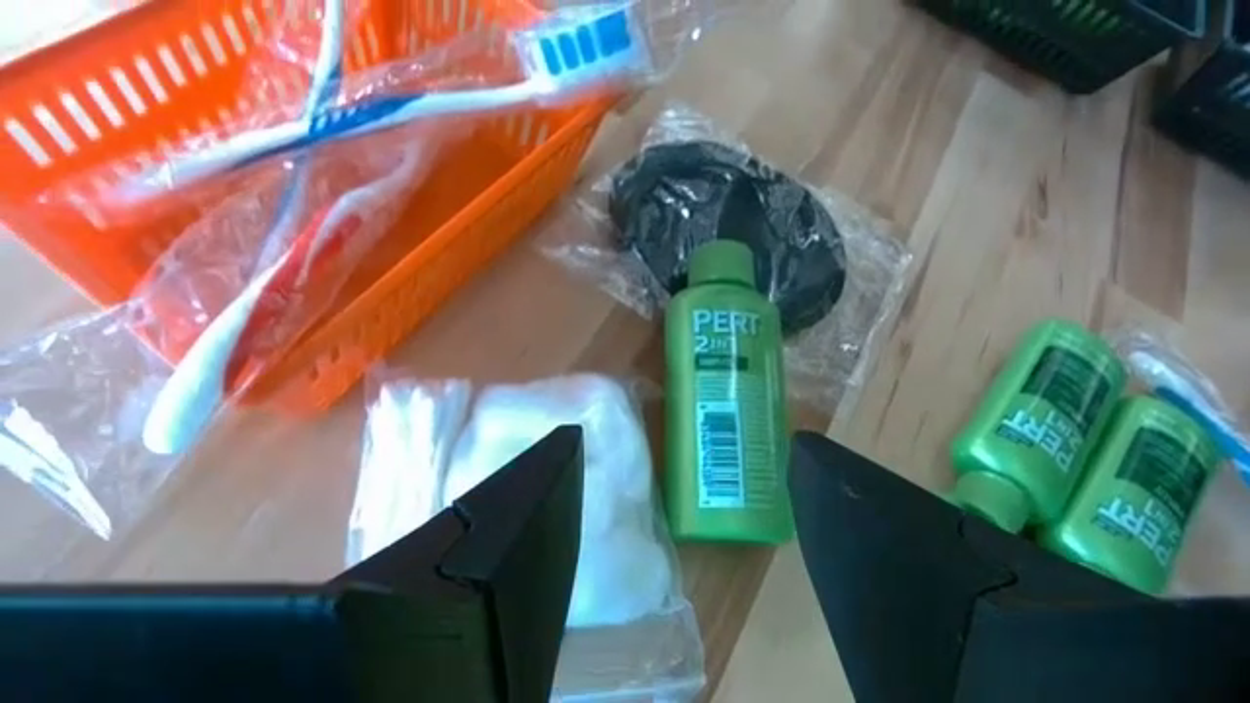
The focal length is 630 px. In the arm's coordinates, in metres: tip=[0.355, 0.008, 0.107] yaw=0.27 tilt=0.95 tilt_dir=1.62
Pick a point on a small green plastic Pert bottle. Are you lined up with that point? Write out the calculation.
Small green plastic Pert bottle: pixel (727, 387)
Going straight down, the gripper lands at: (589, 573)
Error right in the image ≈ 0.039 m
Error up in the image ≈ 0.056 m
Image right, in the arm's axes = (cos(yaw), sin(yaw)) = (cos(0.27), sin(0.27)) = (0.964, 0.267)
Image up, in the arm's axes = (-sin(yaw), cos(yaw)) = (-0.267, 0.964)
Move = error right × image right + error up × image up = 0.039 × (0.964, 0.267) + 0.056 × (-0.267, 0.964) = (0.023, 0.064) m
New position = tip + move = (0.355, 0.008) + (0.023, 0.064) = (0.378, 0.072) m
Length of the move = √(0.023² + 0.064²) = 0.068 m
Lined up (within 0.02 m)? 0.068 ≥ 0.02, so no
